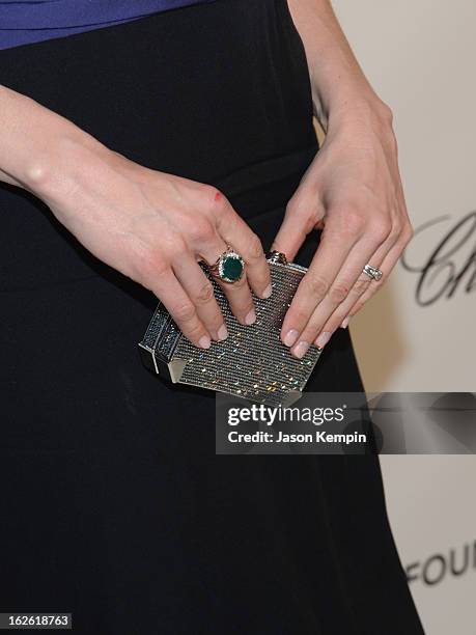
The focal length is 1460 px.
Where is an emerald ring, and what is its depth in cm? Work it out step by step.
Pixel: (228, 267)
Edge pixels: (214, 275), (242, 258)
Size in pixels = sqrt((242 - 214)**2 + (275 - 258)**2) = 33 px
Real size ~ 2.1 cm
Depth = focal length * real size / size in pixels = 1460 * 2.1 / 33 = 92.9 cm
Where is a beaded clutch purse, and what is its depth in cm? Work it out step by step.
Pixel: (241, 350)
Edge pixels: (143, 362), (319, 350)
Size in pixels = sqrt((319 - 143)**2 + (362 - 350)**2) = 176 px
Real size ~ 12.4 cm
Depth = focal length * real size / size in pixels = 1460 * 12.4 / 176 = 102.9 cm
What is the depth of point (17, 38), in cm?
96.9
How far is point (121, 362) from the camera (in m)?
1.00
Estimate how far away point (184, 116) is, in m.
1.01
